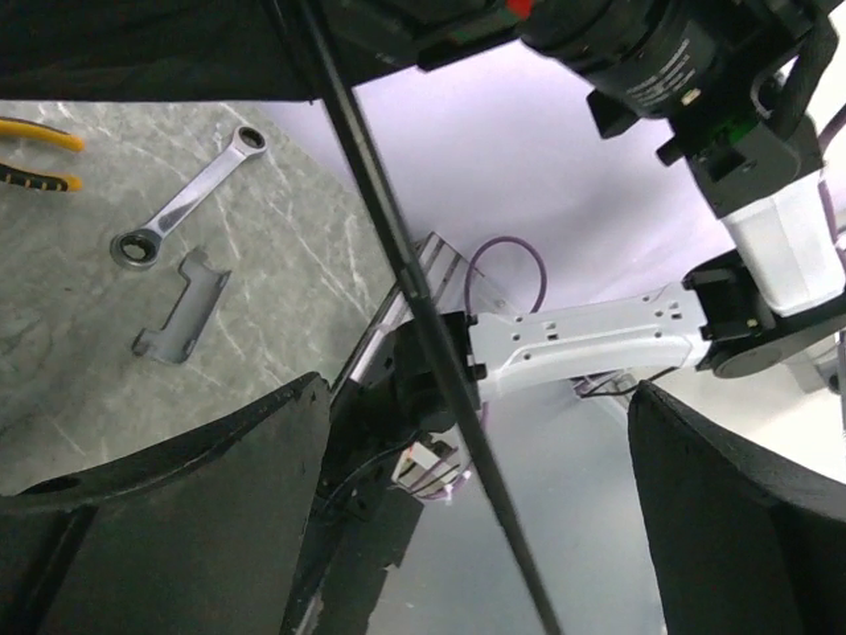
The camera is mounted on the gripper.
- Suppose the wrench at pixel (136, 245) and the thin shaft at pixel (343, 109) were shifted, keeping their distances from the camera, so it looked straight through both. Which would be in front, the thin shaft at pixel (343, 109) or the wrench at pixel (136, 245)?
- the thin shaft
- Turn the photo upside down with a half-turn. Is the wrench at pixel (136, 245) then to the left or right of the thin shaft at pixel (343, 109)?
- right
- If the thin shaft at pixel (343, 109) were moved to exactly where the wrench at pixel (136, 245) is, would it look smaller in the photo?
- yes
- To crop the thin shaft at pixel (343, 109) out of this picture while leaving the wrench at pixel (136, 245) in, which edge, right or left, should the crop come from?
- right
